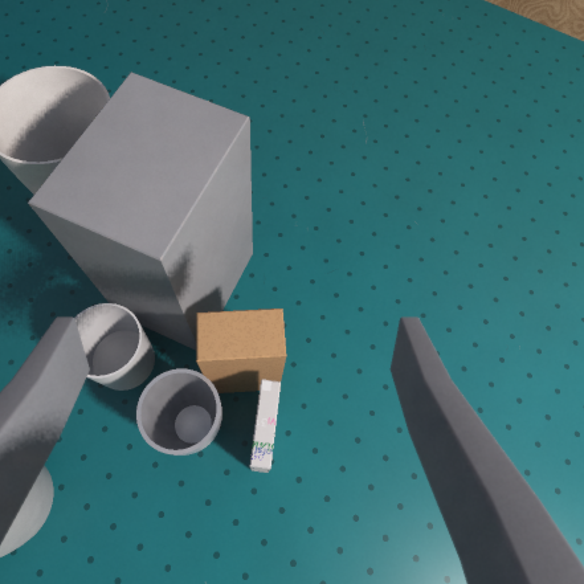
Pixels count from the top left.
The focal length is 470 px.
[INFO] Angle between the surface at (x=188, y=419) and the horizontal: 0 deg
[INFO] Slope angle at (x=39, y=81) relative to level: 89 deg
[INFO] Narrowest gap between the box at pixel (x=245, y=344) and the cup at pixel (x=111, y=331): 4 centimeters
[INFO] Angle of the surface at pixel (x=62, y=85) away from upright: 2 deg
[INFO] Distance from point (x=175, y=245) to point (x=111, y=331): 17 centimeters
